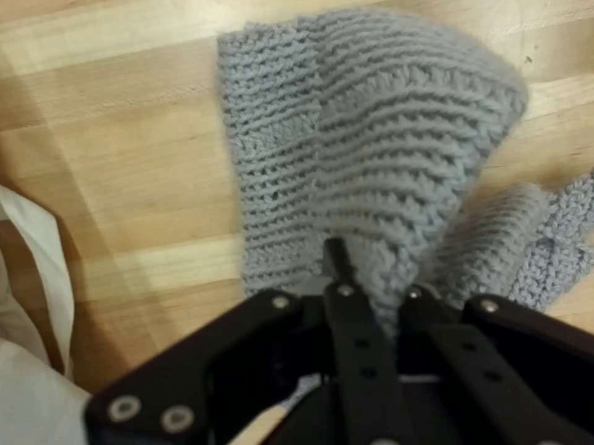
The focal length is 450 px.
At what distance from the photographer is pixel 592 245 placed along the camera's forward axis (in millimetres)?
251

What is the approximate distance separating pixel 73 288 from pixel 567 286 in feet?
0.918

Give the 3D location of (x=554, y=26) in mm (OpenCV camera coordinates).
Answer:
(129, -98, 235)

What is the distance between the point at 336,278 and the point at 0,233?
8.66 inches

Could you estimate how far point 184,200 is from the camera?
0.255 m

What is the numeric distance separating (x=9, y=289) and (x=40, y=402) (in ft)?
0.264

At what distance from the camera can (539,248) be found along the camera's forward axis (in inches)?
9.60

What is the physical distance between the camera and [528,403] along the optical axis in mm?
80

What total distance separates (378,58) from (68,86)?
166 mm

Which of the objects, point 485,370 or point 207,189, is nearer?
point 485,370

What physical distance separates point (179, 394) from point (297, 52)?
0.577 ft

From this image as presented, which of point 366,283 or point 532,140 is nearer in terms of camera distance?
point 366,283

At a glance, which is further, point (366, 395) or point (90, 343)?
point (90, 343)

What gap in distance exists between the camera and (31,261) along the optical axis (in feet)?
0.859

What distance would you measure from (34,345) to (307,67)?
0.735 feet

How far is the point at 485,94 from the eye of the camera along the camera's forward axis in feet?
0.477

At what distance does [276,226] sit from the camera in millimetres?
243

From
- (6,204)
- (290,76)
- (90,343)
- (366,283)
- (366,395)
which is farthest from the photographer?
(90,343)

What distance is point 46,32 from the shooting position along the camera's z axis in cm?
23.0

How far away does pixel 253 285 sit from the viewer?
25.5 centimetres

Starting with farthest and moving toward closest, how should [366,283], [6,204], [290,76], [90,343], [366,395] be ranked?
[90,343] → [6,204] → [290,76] → [366,283] → [366,395]

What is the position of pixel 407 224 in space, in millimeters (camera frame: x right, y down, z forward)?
(34, 1, 141)

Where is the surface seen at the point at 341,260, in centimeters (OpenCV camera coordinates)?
(1.4, 1.2, 14.9)
